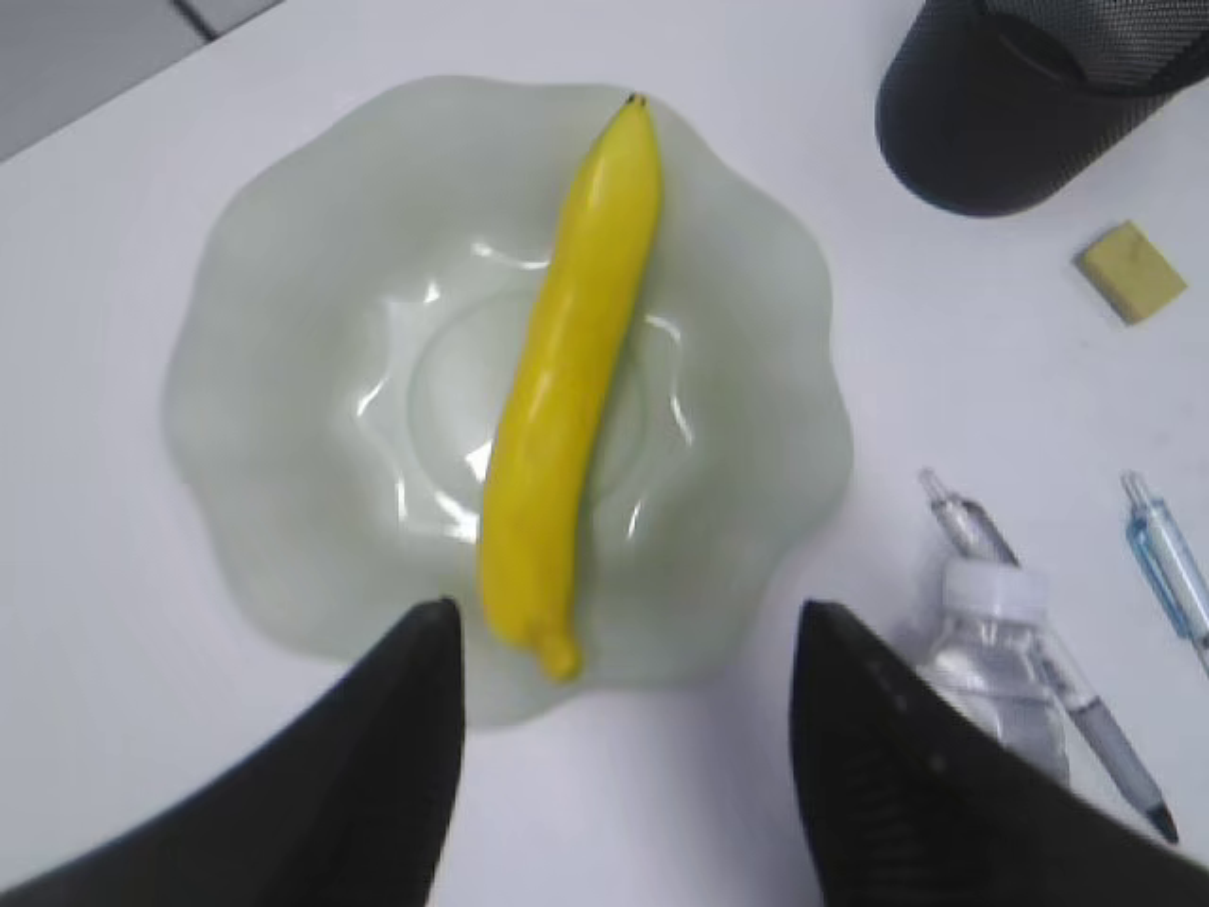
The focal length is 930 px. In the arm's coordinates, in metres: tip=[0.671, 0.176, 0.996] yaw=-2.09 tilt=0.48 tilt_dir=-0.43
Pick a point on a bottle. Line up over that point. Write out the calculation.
Bottle: at (985, 666)
Spot straight below the gripper: (641, 573)
Gap right in the picture ≈ 0.111 m
Gap up in the picture ≈ -0.027 m
Picture right, in the arm's axes = (cos(yaw), sin(yaw)) = (cos(-2.09), sin(-2.09)) = (-0.496, -0.868)
Picture up, in the arm's axes = (-sin(yaw), cos(yaw)) = (0.868, -0.496)
Move = gap right * picture right + gap up * picture up = 0.111 * (-0.496, -0.868) + (-0.027) * (0.868, -0.496) = (-0.078, -0.083) m
New position = tip + move = (0.671, 0.176) + (-0.078, -0.083) = (0.593, 0.093) m
Distance to move = sqrt((-0.078)^2 + (-0.083)^2) = 0.114 m
Lined up already (within 0.02 m)? 0.114 >= 0.02, so no
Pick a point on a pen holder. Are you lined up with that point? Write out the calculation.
Pen holder: at (1005, 95)
Spot straight below the gripper: (641, 573)
Gap right in the picture ≈ 0.109 m
Gap up in the picture ≈ 0.145 m
Picture right, in the arm's axes = (cos(yaw), sin(yaw)) = (cos(-2.09), sin(-2.09)) = (-0.496, -0.868)
Picture up, in the arm's axes = (-sin(yaw), cos(yaw)) = (0.868, -0.496)
Move = gap right * picture right + gap up * picture up = 0.109 * (-0.496, -0.868) + 0.145 * (0.868, -0.496) = (0.072, -0.167) m
New position = tip + move = (0.671, 0.176) + (0.072, -0.167) = (0.743, 0.009) m
Distance to move = sqrt(0.072^2 + (-0.167)^2) = 0.182 m
Lined up (within 0.02 m)? 0.182 >= 0.02, so no
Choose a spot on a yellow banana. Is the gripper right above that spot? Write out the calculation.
Yellow banana: at (611, 208)
Spot straight below the gripper: (641, 573)
Gap right in the picture ≈ -0.009 m
Gap up in the picture ≈ 0.120 m
Picture right, in the arm's axes = (cos(yaw), sin(yaw)) = (cos(-2.09), sin(-2.09)) = (-0.496, -0.868)
Picture up, in the arm's axes = (-sin(yaw), cos(yaw)) = (0.868, -0.496)
Move = gap right * picture right + gap up * picture up = -0.009 * (-0.496, -0.868) + 0.120 * (0.868, -0.496) = (0.109, -0.052) m
New position = tip + move = (0.671, 0.176) + (0.109, -0.052) = (0.780, 0.124) m
Distance to move = sqrt(0.109^2 + (-0.052)^2) = 0.121 m
Lined up (within 0.02 m)? 0.121 >= 0.02, so no
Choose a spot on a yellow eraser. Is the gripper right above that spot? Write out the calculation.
Yellow eraser: at (1126, 269)
Spot straight below the gripper: (641, 573)
Gap right in the picture ≈ 0.175 m
Gap up in the picture ≈ 0.111 m
Picture right, in the arm's axes = (cos(yaw), sin(yaw)) = (cos(-2.09), sin(-2.09)) = (-0.496, -0.868)
Picture up, in the arm's axes = (-sin(yaw), cos(yaw)) = (0.868, -0.496)
Move = gap right * picture right + gap up * picture up = 0.175 * (-0.496, -0.868) + 0.111 * (0.868, -0.496) = (0.010, -0.207) m
New position = tip + move = (0.671, 0.176) + (0.010, -0.207) = (0.681, -0.031) m
Distance to move = sqrt(0.010^2 + (-0.207)^2) = 0.207 m
Lined up (within 0.02 m)? 0.207 >= 0.02, so no
